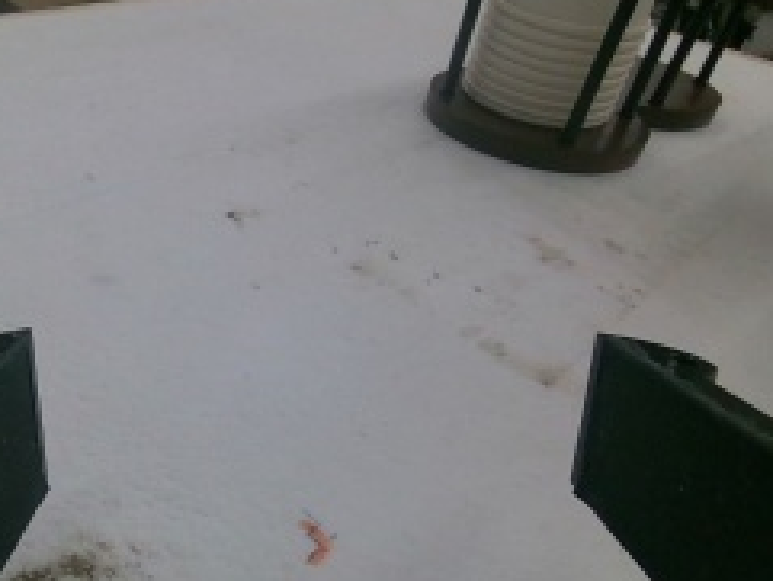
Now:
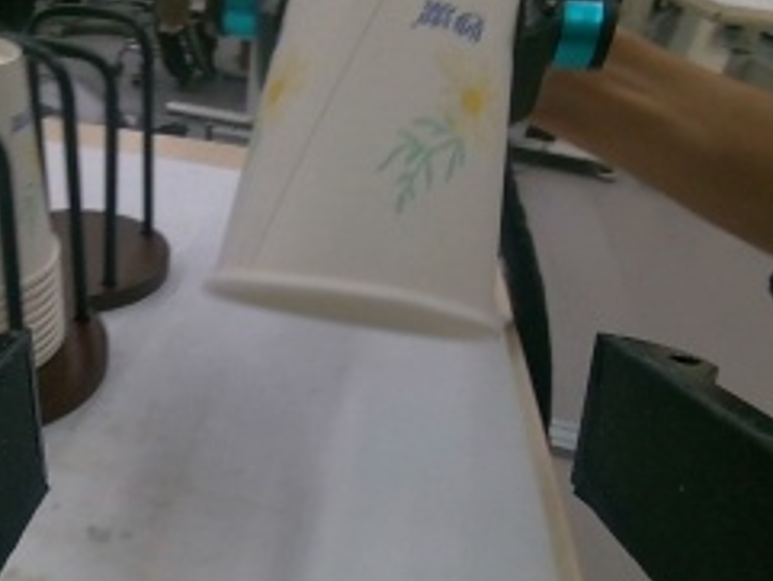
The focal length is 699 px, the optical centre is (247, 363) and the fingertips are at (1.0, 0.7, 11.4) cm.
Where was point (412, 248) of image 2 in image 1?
out of view
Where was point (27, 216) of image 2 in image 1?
out of view
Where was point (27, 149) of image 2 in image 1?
out of view
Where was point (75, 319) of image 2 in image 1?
[619, 113]
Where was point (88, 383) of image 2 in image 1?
[614, 160]
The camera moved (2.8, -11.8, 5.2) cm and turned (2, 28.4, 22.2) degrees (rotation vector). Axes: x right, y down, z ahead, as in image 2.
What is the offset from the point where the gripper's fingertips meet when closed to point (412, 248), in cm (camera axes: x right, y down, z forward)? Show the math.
Same point in image 1: out of view, so can't triangulate
Depth by eye ≈ 13.7 cm
Right of the camera = (x - centre x) × depth / focal length = (412 - 247) × 13.7 / 699 = 3.2 cm
Down from the camera = (y - centre y) × depth / focal length = (248 - 363) × 13.7 / 699 = -2.3 cm
Offset = (right, down, depth) - fingertips = (3.2, -2.3, 13.7) - (1.0, 0.7, 11.4) = (2.2, -3.0, 2.3) cm
If I closed now, would that point be between the fingertips? no
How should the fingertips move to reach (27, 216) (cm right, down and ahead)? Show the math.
Same point in image 1: out of view, so can't triangulate
Depth by eye ≈ 26.4 cm
Right of the camera = (x - centre x) × depth / focal length = (27 - 247) × 26.4 / 699 = -8.3 cm
Down from the camera = (y - centre y) × depth / focal length = (216 - 363) × 26.4 / 699 = -5.6 cm
Offset = (right, down, depth) - fingertips = (-8.3, -5.6, 26.4) - (1.0, 0.7, 11.4) = (-9.3, -6.3, 15.0) cm
If I closed now, would that point be between the fingertips? no
